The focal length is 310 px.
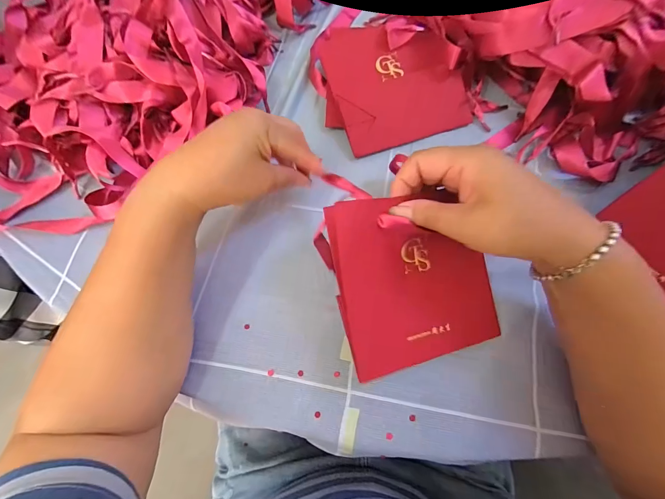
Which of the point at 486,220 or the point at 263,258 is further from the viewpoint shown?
the point at 263,258

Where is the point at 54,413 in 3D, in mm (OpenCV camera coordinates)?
(-183, 108, 201)

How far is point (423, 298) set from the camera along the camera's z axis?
0.849ft

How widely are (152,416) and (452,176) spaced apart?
286mm

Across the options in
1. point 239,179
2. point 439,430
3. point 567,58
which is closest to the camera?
point 239,179

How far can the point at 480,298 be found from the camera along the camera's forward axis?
0.273 meters

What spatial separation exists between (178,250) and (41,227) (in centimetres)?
22.8

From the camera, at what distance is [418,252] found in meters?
0.259

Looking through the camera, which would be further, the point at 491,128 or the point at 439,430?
the point at 491,128

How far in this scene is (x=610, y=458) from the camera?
22.8cm

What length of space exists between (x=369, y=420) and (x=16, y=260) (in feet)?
1.293

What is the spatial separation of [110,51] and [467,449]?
49.8cm

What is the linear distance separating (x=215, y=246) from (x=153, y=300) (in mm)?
102

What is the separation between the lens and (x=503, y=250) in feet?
0.679

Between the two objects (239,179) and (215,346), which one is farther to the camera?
(215,346)

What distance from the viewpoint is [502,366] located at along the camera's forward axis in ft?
0.895

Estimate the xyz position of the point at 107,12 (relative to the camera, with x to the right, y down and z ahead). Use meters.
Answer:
(-0.221, -0.233, 0.300)

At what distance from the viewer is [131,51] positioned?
29.3 cm

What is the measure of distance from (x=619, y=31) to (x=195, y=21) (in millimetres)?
402

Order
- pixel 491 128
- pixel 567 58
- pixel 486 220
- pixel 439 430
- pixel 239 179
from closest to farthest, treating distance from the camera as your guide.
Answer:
pixel 486 220
pixel 239 179
pixel 439 430
pixel 567 58
pixel 491 128

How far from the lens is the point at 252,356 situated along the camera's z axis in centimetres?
27.7

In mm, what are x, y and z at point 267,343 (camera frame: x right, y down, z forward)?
(-60, 87, 282)

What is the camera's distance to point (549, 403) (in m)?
0.255
